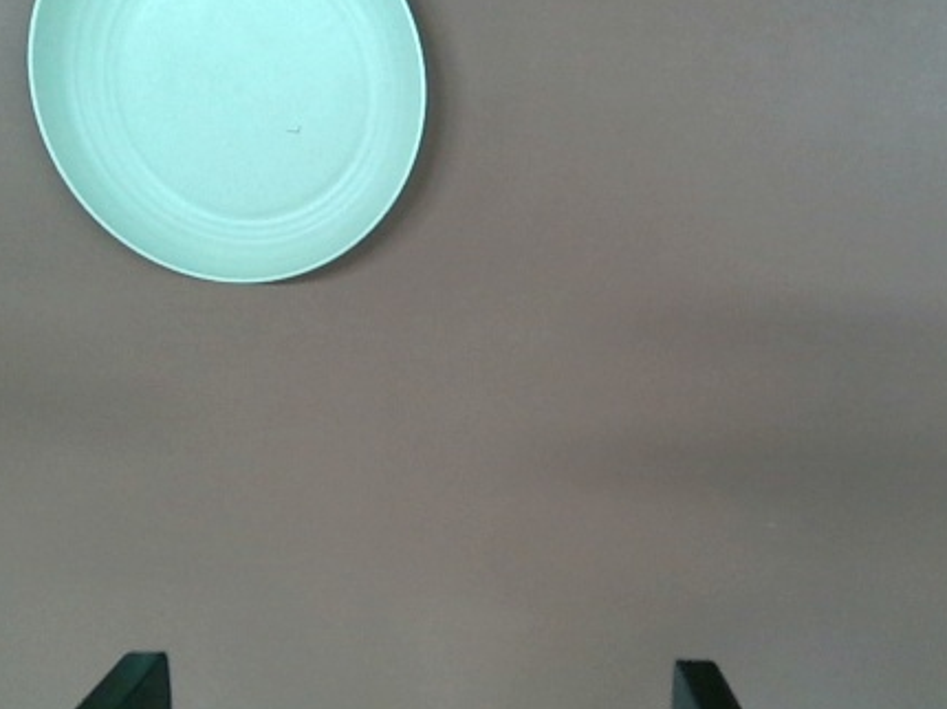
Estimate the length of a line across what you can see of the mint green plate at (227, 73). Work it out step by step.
Real size ~ 22.7 cm
Edges: (29, 74), (423, 74)
Apparent size = 423 - 29 = 394 px
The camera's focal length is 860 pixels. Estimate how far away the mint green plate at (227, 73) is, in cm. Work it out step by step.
Depth = focal length * real size / apparent size = 860 * 22.7 / 394 = 49.5 cm
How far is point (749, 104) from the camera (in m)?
0.511
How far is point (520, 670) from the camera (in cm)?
63.0
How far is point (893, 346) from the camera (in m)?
0.556
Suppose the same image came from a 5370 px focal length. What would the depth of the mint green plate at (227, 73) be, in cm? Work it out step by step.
Depth = focal length * real size / apparent size = 5370 * 22.7 / 394 = 309.4 cm
